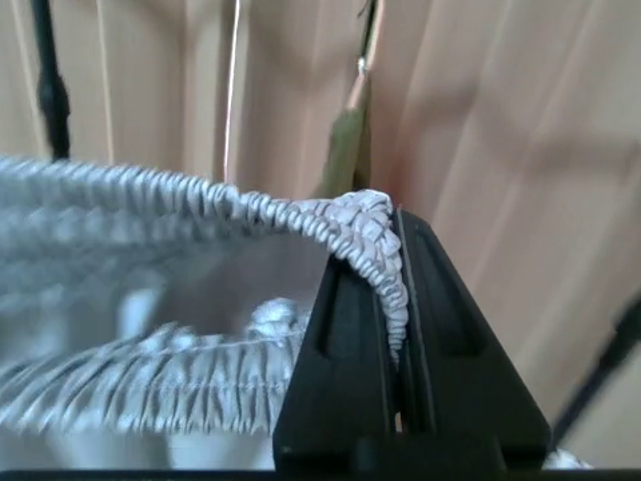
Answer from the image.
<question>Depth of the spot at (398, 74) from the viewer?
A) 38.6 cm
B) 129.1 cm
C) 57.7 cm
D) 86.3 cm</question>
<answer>C</answer>
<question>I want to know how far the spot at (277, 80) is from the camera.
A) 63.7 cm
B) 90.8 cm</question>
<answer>A</answer>
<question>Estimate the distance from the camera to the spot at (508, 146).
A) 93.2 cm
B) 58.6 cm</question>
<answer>B</answer>
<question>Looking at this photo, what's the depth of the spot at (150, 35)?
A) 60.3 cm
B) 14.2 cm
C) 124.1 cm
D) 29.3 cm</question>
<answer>A</answer>
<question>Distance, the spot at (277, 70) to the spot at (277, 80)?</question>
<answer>1.6 cm</answer>
